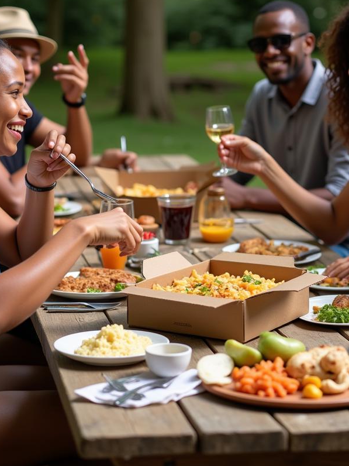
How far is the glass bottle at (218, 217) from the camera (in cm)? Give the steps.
Endpoints: (212, 184), (218, 243)
True span ≈ 26.0 cm
Span in pixels = √((218 - 212)² + (243 - 184)²) = 59 px
Focal length ≈ 810 px
Distance = focal length × true span / span in pixels = 810 × 26.0 / 59 = 356.9 cm
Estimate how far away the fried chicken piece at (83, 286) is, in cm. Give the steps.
Endpoints: (59, 283), (120, 288)
True span ≈ 20.7 cm
Span in pixels = √((120 - 59)² + (288 - 283)²) = 61 px
Distance = focal length × true span / span in pixels = 810 × 20.7 / 61 = 274.9 cm
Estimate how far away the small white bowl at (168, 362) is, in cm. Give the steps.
Endpoints: (145, 360), (191, 360)
True span ≈ 11.1 cm
Span in pixels = 191 - 145 = 46 px
Distance = focal length × true span / span in pixels = 810 × 11.1 / 46 = 195.5 cm
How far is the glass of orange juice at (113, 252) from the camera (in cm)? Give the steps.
Endpoints: (117, 199), (116, 269)
True span ≈ 27.1 cm
Span in pixels = √((117 - 116)² + (269 - 199)²) = 70 px
Distance = focal length × true span / span in pixels = 810 × 27.1 / 70 = 313.6 cm
